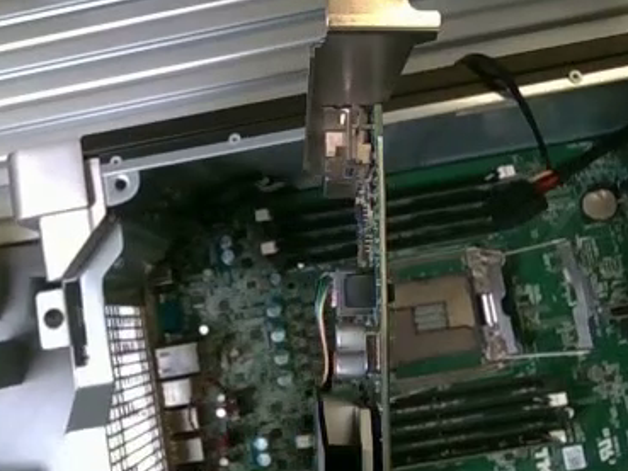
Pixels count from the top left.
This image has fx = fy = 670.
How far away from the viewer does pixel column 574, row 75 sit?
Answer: 10.5 inches
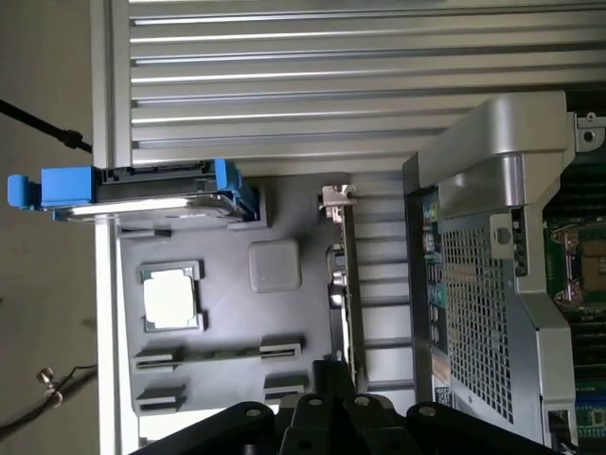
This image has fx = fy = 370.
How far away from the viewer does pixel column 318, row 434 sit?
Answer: 3.4 inches
